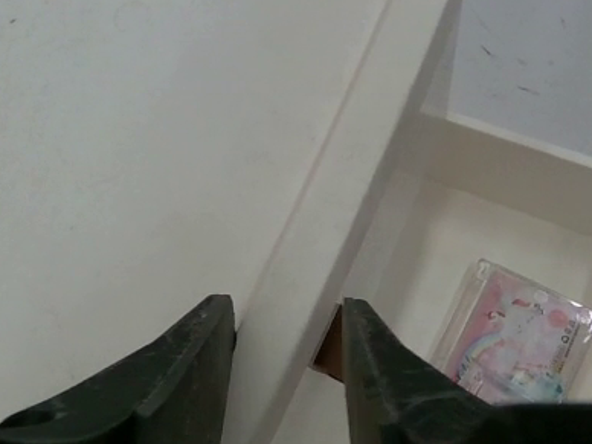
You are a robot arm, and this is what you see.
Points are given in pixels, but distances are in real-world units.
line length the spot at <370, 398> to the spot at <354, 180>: 0.077 meters.
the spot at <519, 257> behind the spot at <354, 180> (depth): 0.155 meters.
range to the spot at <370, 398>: 0.090 meters.
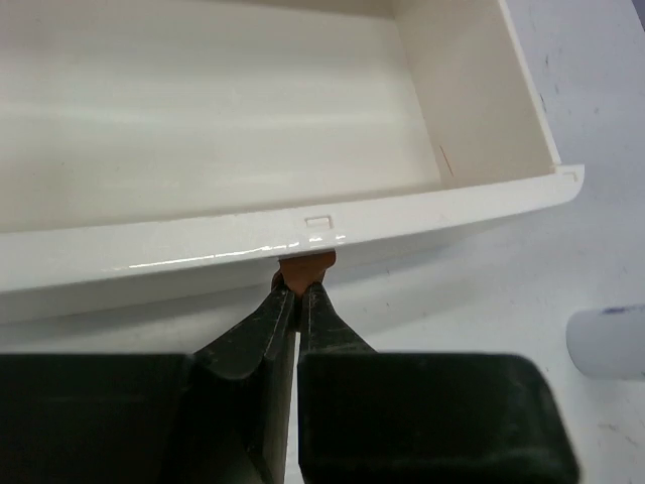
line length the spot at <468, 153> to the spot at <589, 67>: 0.220 meters.
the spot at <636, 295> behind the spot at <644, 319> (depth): 0.072 meters.
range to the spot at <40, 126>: 0.167 meters.
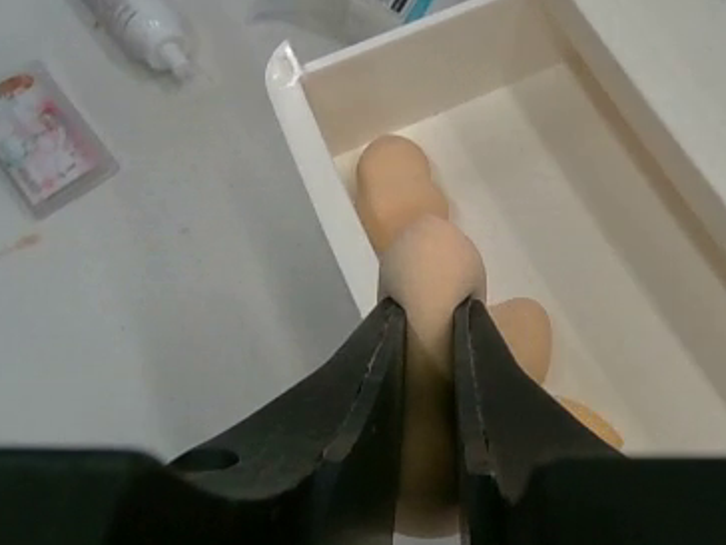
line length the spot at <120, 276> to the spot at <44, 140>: 0.119 meters.
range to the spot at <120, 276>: 0.538 meters.
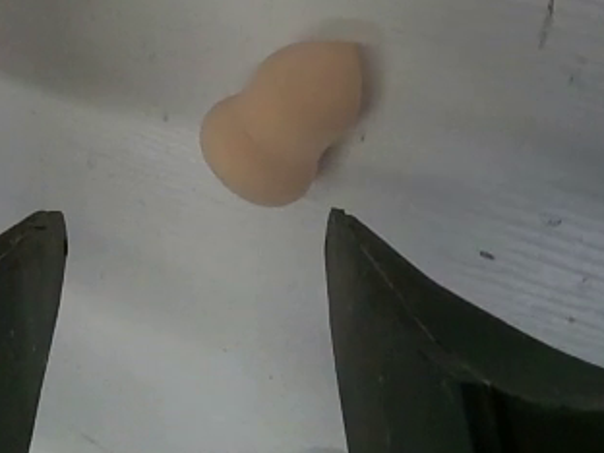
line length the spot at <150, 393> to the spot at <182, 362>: 0.027 meters.
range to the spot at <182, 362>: 0.306 meters.
